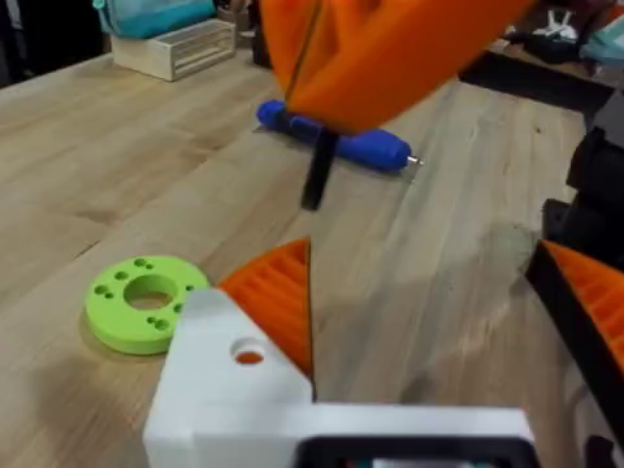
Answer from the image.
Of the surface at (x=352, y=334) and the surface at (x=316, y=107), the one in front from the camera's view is the surface at (x=316, y=107).
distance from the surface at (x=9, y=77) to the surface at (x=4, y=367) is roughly 270.4 centimetres
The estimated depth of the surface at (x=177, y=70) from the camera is 73.0 centimetres.
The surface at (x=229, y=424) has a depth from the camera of 13.2 centimetres.
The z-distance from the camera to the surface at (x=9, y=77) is 245.6 centimetres.
